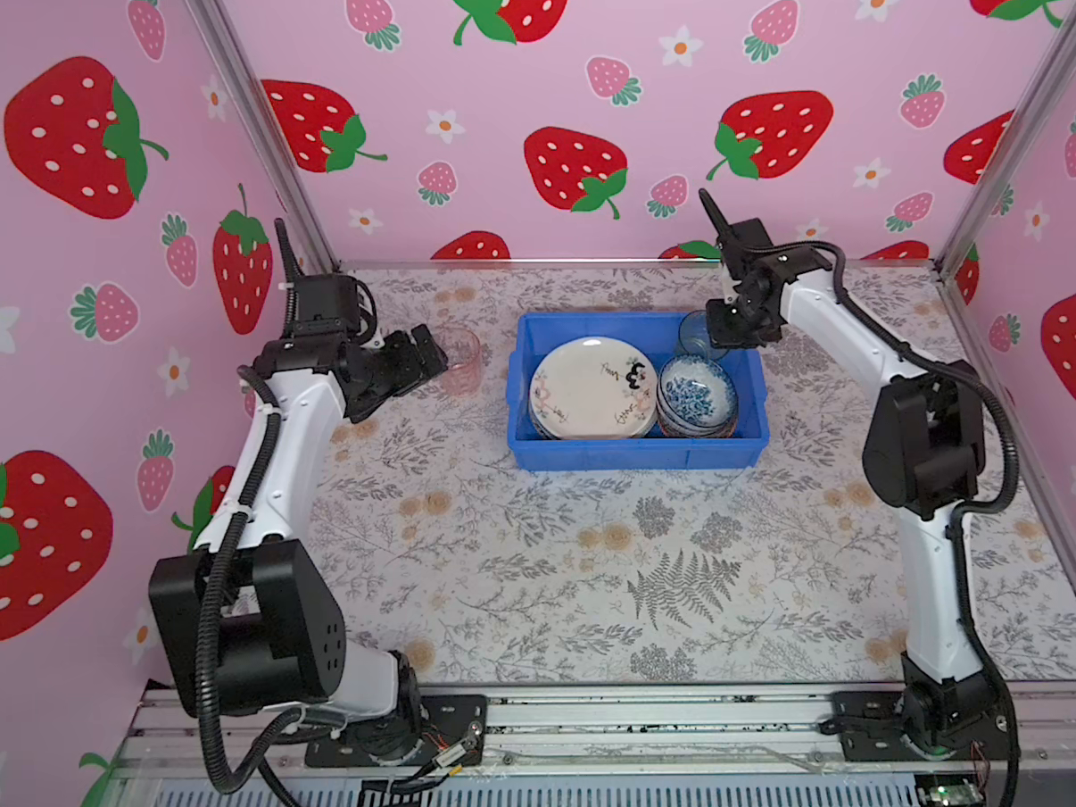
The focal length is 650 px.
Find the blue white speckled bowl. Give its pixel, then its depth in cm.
(695, 396), 95.7 cm
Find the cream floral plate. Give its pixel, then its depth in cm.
(583, 388), 102.2 cm
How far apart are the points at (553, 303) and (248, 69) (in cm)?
59.0
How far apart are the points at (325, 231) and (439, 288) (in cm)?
24.0
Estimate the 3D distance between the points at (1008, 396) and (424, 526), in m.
0.975
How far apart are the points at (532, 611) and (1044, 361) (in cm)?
85.2
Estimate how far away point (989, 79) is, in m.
0.991
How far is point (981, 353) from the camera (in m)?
1.168
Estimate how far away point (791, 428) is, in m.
1.014
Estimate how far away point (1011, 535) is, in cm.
91.0
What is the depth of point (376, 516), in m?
0.931
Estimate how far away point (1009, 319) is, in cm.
110.1
